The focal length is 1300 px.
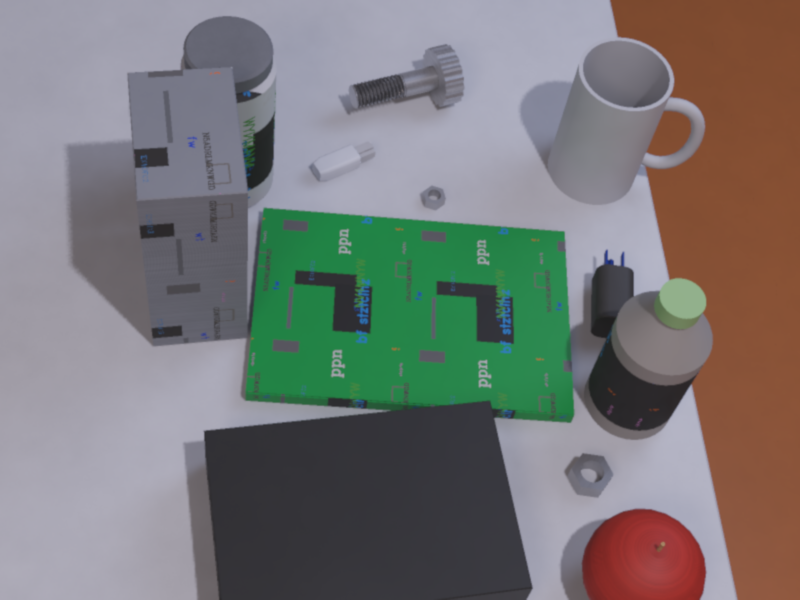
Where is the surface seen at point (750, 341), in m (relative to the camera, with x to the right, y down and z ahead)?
(0.502, 0.059, 1.861)

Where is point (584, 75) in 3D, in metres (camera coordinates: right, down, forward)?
(0.140, -0.171, 0.987)

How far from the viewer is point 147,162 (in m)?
0.789

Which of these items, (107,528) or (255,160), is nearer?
(107,528)

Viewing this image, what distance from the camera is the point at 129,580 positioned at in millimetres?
832

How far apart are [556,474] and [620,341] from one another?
113 mm

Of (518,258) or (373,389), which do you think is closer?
(373,389)

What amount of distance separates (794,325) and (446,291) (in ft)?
3.514

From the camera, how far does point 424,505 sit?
82.5 centimetres

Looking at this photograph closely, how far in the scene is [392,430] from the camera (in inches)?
33.48

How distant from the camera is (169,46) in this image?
1.071m

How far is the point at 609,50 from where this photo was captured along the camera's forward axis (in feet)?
3.202

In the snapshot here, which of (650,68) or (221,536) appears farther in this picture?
(650,68)

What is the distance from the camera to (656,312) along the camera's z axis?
0.829 m

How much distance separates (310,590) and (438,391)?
18.7cm

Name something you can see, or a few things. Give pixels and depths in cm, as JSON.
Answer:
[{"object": "mug", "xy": [612, 133], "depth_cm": 95.5}, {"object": "bolt", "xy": [417, 81], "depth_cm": 103.7}]

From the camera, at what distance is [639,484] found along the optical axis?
90.5 cm

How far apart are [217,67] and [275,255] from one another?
155 millimetres
